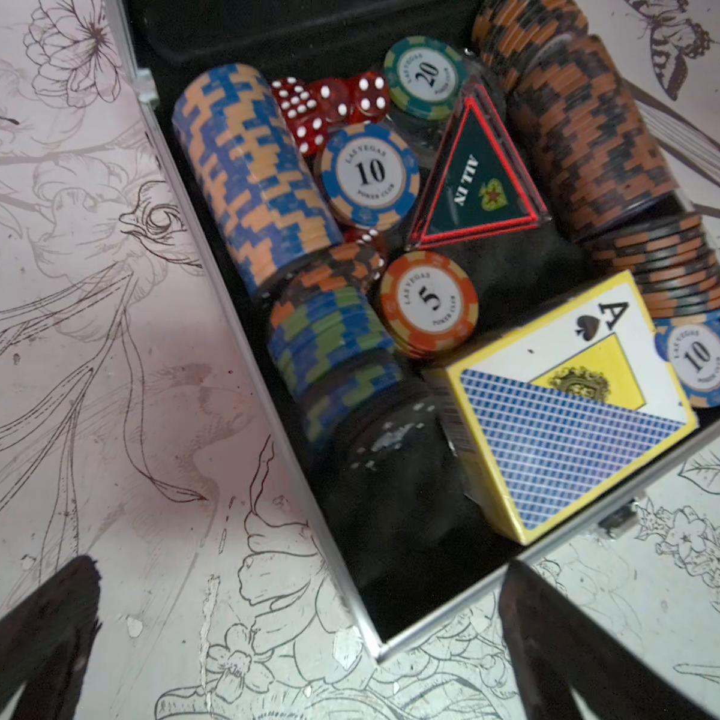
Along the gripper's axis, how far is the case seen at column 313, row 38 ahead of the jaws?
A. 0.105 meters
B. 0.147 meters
B

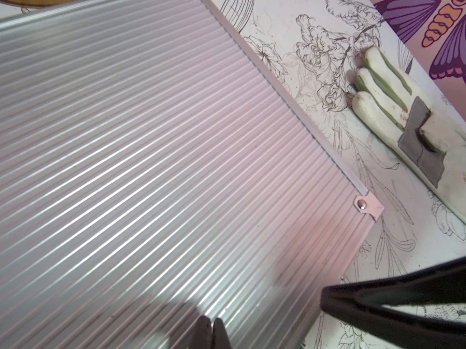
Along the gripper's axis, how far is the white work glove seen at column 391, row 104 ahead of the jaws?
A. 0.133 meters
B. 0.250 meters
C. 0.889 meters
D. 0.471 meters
B

